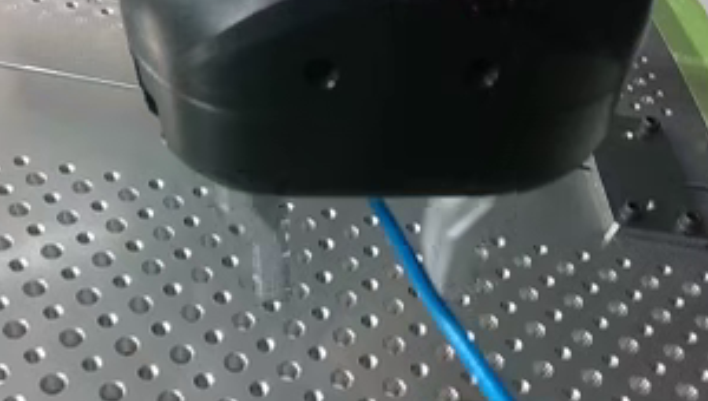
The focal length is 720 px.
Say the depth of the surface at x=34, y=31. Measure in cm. around 39 centimeters
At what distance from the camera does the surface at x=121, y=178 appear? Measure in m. around 0.32 meters
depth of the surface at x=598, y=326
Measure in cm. around 31 centimeters
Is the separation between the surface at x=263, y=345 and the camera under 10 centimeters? no
